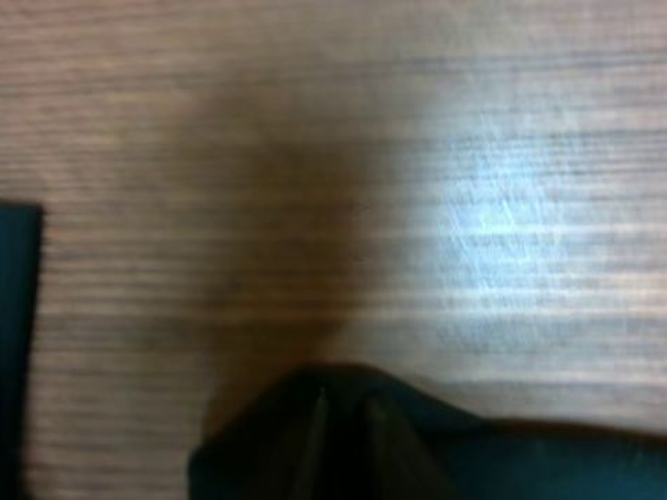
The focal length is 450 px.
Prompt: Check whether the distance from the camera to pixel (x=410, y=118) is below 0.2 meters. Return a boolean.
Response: true

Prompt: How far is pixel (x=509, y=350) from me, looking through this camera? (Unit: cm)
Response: 10.2 centimeters

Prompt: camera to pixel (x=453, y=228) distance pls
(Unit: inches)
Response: 4.0 inches

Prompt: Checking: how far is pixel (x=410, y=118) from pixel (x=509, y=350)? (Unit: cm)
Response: 5.7 centimeters

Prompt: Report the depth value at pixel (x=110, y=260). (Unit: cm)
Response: 10.9 centimeters

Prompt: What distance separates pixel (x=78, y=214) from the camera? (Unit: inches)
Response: 4.3 inches

